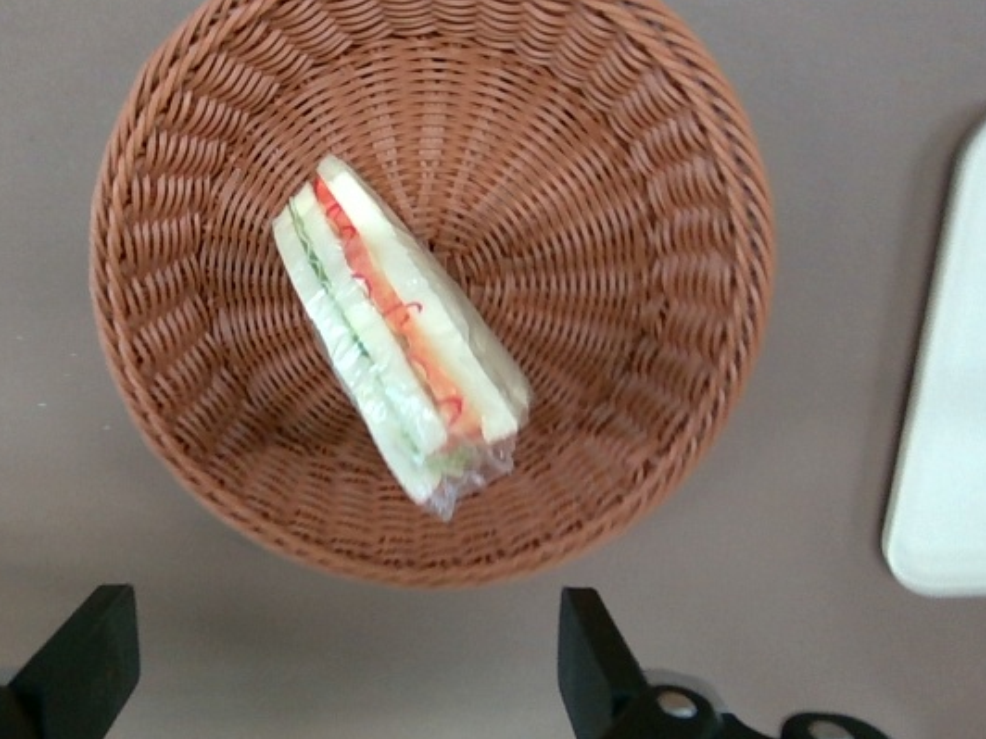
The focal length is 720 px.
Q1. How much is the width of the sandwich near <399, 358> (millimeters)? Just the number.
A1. 57

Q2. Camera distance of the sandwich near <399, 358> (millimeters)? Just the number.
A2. 269

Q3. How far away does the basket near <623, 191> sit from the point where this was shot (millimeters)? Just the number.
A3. 330

